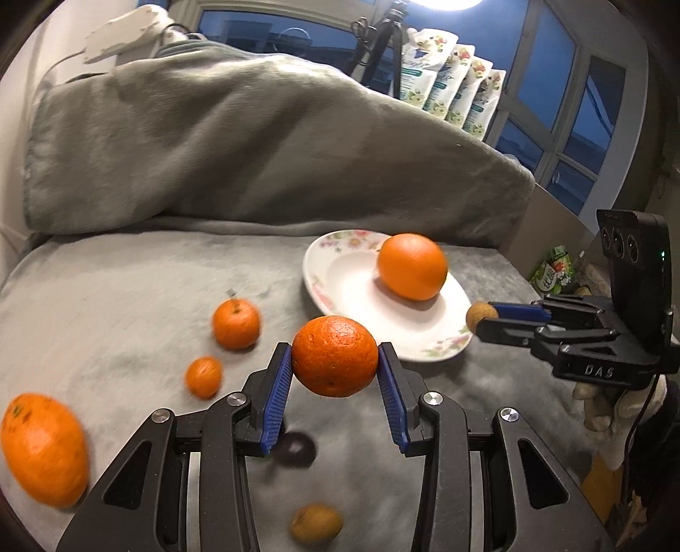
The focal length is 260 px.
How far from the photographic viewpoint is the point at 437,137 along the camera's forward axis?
0.939 feet

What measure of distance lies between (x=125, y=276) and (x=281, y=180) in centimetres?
19.5

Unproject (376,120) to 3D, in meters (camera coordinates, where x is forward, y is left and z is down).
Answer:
(0.246, -0.047, -0.179)

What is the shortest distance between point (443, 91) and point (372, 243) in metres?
0.41

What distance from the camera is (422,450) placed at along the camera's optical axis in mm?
64

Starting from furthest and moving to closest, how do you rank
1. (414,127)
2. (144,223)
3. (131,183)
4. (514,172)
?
(514,172)
(414,127)
(144,223)
(131,183)

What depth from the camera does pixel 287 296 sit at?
0.760ft

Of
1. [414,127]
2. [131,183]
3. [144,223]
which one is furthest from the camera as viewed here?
[414,127]

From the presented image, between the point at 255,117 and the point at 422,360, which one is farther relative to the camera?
the point at 255,117

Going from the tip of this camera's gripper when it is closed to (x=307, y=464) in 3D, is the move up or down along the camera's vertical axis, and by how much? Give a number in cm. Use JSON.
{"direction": "down", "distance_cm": 7.4}

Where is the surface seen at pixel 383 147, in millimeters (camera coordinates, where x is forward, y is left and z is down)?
(273, -58, -157)

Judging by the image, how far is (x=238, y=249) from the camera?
0.26m

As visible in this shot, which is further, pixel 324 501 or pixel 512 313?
pixel 512 313

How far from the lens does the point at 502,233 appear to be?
45.2 centimetres

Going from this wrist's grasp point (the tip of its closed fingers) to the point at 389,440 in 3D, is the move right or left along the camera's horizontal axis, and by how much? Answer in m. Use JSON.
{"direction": "right", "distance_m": 0.038}

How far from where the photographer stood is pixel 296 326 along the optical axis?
0.687ft

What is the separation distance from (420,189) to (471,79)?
0.36 metres

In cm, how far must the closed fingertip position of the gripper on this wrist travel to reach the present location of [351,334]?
2.7

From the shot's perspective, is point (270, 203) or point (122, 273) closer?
point (122, 273)

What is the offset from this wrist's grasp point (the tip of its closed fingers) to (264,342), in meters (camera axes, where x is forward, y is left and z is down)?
(0.058, 0.053, 0.011)

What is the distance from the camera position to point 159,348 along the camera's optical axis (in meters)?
0.15

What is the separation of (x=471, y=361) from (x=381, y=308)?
4.20 inches

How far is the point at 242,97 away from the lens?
191 millimetres

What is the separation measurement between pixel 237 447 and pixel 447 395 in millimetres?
182

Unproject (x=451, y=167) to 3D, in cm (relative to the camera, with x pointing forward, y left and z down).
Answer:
(32.5, -17.0, -16.5)

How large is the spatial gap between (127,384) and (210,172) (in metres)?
0.21

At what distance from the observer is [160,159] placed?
0.645 feet
